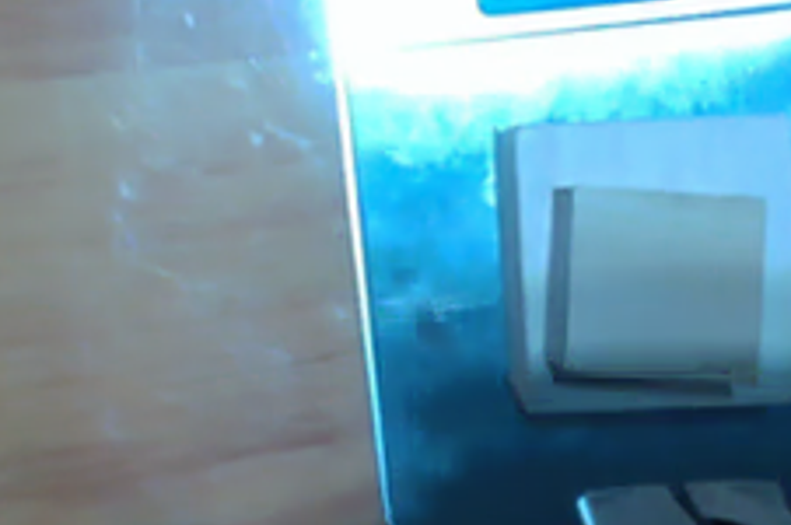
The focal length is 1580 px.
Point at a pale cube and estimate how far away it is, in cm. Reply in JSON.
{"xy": [656, 257], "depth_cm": 24.5}
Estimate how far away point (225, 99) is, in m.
0.338
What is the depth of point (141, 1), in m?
0.338
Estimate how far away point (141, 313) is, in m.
0.338
